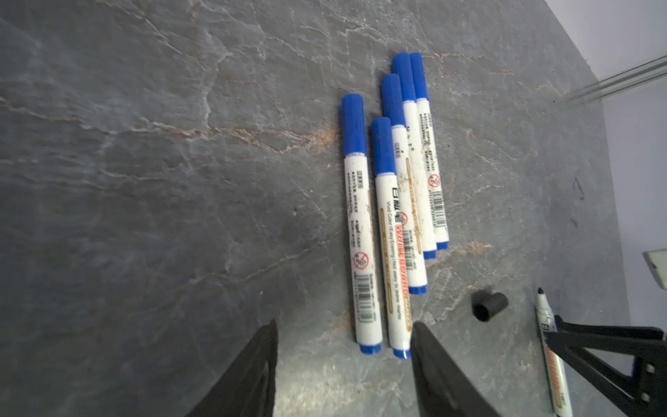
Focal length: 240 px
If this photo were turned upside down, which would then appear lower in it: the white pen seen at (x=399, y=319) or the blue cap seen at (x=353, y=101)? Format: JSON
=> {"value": "the blue cap"}
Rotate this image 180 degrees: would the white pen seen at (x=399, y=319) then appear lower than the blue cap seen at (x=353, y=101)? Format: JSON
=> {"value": "no"}
